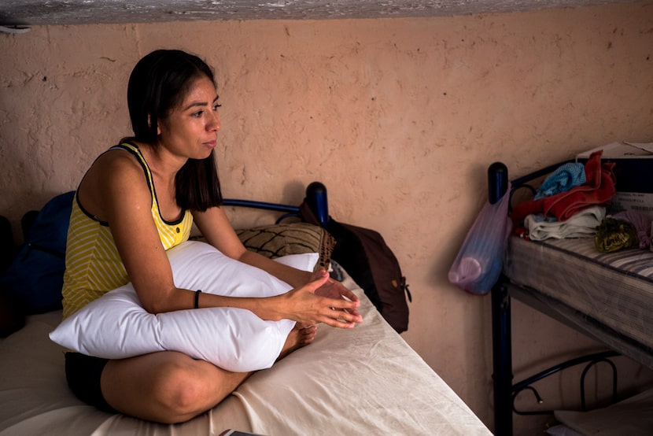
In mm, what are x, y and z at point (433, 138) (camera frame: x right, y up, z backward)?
(470, 349, -2408)

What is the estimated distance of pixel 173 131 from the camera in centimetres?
140

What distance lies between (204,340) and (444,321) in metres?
1.65

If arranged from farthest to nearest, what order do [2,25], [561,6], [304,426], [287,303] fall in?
[561,6], [2,25], [287,303], [304,426]

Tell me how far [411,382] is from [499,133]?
5.14 ft

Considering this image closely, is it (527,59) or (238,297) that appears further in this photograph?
(527,59)

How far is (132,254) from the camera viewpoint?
122 cm

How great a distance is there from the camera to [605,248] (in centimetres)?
177

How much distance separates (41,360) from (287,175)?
1.17m

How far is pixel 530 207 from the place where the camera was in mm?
2250

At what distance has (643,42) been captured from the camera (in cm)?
246

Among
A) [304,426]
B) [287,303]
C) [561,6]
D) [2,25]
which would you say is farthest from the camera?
[561,6]

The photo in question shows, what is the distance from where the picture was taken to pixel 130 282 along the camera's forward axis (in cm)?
137

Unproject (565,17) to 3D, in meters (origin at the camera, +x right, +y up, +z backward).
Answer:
(1.05, 0.88, -2.40)

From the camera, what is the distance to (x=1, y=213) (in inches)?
83.7

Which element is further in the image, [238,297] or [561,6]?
[561,6]

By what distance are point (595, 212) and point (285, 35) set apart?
4.57ft

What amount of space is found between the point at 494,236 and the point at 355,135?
28.6 inches

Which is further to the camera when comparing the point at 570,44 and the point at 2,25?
the point at 570,44

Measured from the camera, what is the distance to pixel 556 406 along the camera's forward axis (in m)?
2.75

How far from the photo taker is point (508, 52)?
240cm

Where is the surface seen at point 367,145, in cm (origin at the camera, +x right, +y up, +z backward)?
(18, 31, -236)

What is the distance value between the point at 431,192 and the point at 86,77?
4.91 feet
